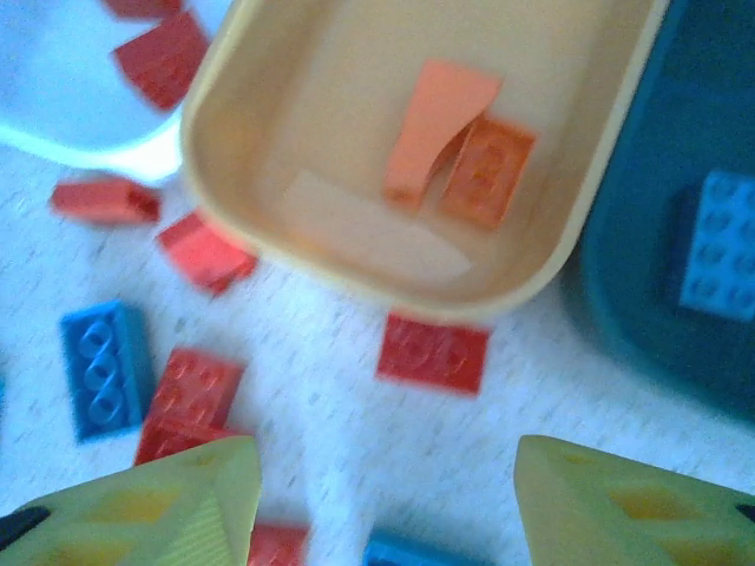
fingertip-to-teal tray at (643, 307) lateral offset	12.8 centimeters to the right
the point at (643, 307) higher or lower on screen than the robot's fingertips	higher
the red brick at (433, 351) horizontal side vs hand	right
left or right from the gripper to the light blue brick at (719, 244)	right
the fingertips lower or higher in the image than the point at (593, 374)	lower
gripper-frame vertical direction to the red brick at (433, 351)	down
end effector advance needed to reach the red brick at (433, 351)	10.8 centimeters
